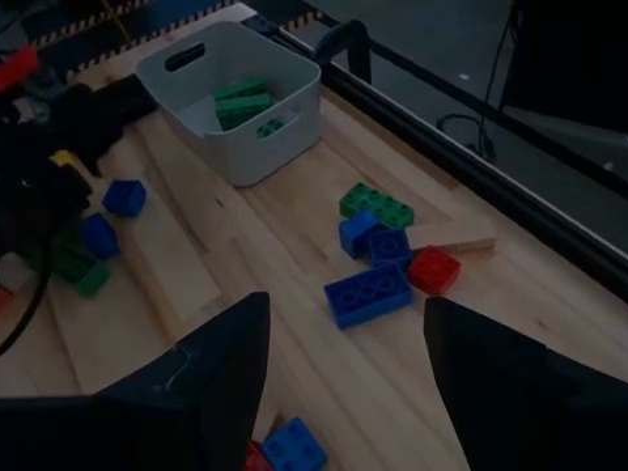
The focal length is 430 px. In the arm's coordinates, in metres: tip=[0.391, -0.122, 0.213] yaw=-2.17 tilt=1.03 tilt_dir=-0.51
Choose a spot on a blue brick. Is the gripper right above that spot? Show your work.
Blue brick: pixel (370, 293)
Where the gripper would land: (379, 467)
Offset right in the image: about 0.005 m (as if seen from straight overhead; perspective puts the point's pixel left of the landing spot)
Offset up in the image: about 0.122 m
Image right, in the arm's axes = (cos(yaw), sin(yaw)) = (cos(-2.17), sin(-2.17)) = (-0.564, -0.826)
Image up, in the arm's axes = (-sin(yaw), cos(yaw)) = (0.826, -0.564)
Move = offset right * image right + offset up * image up = 0.005 * (-0.564, -0.826) + 0.122 * (0.826, -0.564) = (0.098, -0.073) m
Target = tip + move = (0.391, -0.122) + (0.098, -0.073) = (0.489, -0.195) m
Distance to move = sqrt(0.098^2 + (-0.073)^2) = 0.122 m
Lined up (within 0.02 m)? 0.122 >= 0.02, so no
